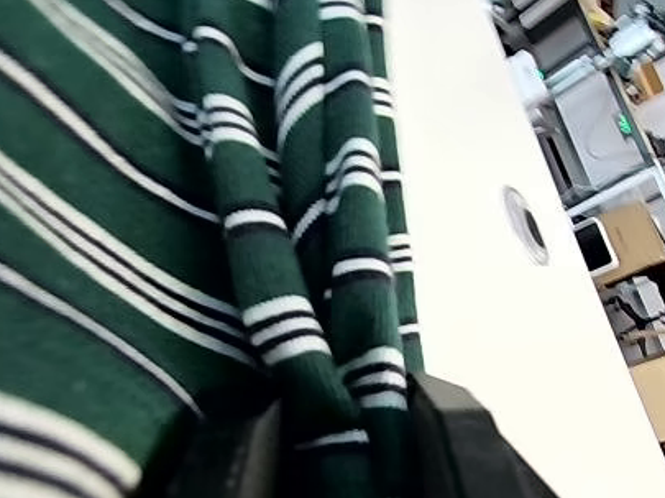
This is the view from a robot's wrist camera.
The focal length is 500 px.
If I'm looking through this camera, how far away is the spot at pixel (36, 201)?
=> About 8.7 centimeters from the camera.
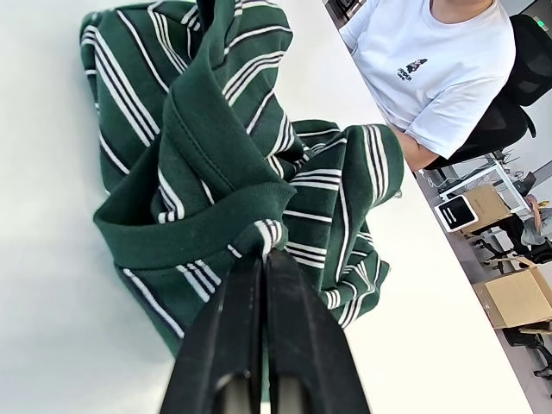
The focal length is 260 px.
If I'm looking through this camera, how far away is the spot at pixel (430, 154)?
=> About 75.1 centimeters from the camera.
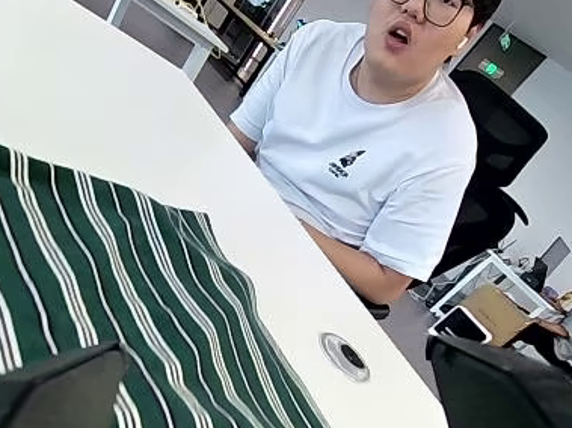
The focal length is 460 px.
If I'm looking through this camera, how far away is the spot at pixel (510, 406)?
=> About 6.5 centimeters from the camera.
